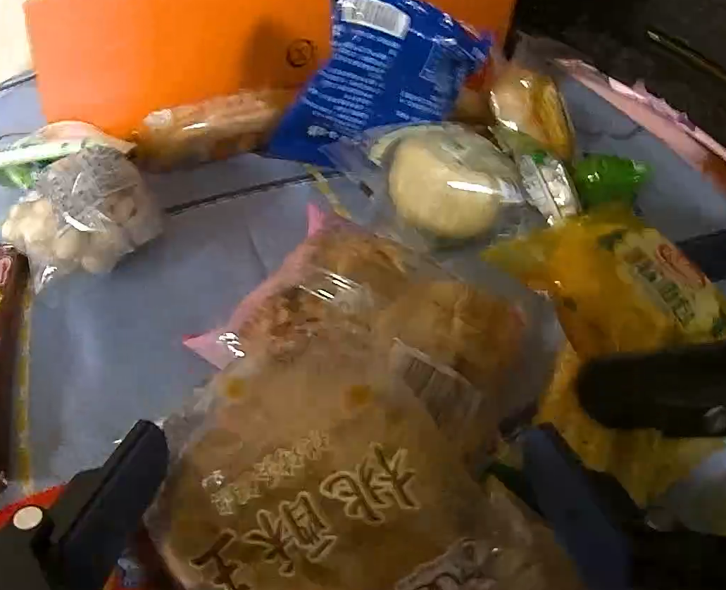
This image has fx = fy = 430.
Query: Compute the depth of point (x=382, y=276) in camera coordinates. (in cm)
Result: about 13.8 cm
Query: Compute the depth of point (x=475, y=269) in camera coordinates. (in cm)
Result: about 17.6 cm
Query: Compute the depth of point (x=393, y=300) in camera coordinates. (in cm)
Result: about 13.1 cm
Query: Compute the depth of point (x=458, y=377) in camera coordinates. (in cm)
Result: about 11.9 cm
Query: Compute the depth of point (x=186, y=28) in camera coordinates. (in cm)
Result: about 18.5 cm
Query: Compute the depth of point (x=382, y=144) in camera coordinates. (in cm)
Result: about 19.2 cm
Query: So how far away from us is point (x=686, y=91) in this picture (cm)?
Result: about 31.7 cm
